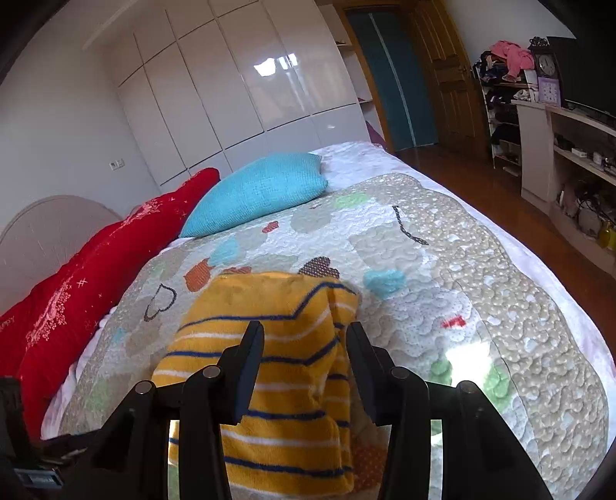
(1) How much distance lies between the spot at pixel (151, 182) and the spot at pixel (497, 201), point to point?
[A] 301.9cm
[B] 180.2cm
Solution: A
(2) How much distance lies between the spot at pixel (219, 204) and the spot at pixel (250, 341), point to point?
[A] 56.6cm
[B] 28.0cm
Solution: A
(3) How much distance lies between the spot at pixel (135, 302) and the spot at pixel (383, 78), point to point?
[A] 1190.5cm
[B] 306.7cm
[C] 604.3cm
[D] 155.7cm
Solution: B
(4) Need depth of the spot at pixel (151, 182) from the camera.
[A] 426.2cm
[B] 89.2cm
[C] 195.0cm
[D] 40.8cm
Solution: C
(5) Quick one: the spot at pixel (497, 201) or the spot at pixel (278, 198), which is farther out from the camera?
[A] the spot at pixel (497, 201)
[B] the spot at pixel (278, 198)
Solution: A
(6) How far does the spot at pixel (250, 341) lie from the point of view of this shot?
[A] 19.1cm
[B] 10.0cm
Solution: B
